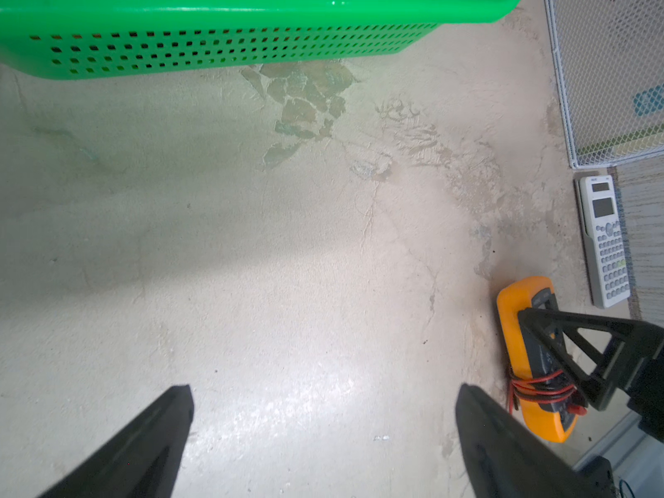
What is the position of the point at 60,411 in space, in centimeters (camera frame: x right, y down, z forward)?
(-14.6, 8.2, 14.9)

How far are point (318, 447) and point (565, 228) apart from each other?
1.280ft

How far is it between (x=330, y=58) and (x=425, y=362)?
26.0 centimetres

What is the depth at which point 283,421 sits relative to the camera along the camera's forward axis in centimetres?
19.9

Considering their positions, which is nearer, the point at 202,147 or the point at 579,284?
the point at 202,147

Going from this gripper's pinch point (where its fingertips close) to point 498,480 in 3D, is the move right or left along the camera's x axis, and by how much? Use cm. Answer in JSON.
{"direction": "right", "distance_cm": 4.4}

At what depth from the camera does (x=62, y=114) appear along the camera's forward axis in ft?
0.51

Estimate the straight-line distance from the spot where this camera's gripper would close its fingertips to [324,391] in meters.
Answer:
0.13

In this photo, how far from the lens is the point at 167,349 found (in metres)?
0.17

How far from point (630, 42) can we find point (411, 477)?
50.7 centimetres

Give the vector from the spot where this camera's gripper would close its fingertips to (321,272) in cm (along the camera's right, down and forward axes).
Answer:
(-0.7, -3.1, 12.1)

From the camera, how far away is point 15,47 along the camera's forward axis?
0.375 ft

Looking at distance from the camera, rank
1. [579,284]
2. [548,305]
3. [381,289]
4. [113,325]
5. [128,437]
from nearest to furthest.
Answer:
[128,437] < [113,325] < [381,289] < [548,305] < [579,284]

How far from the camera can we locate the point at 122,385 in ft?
0.53

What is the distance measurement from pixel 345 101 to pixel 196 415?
0.796 feet

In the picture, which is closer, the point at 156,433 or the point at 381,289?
the point at 156,433

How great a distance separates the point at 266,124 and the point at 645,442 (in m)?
0.65

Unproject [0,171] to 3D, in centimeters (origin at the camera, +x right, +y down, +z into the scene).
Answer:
(-17.5, -3.9, 14.3)

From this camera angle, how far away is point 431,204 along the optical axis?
26.9cm

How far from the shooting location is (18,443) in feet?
0.46

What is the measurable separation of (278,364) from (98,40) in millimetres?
196

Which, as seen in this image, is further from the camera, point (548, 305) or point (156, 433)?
point (548, 305)

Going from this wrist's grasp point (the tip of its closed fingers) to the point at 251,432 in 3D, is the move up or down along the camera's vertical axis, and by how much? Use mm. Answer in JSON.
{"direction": "down", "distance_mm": 68}

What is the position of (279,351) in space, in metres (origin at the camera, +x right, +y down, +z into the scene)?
(-0.038, 0.068, 0.200)

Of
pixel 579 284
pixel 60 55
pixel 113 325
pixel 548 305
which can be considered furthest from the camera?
pixel 579 284

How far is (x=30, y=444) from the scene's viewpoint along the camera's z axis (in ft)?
0.47

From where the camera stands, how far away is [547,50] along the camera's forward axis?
14.73 inches
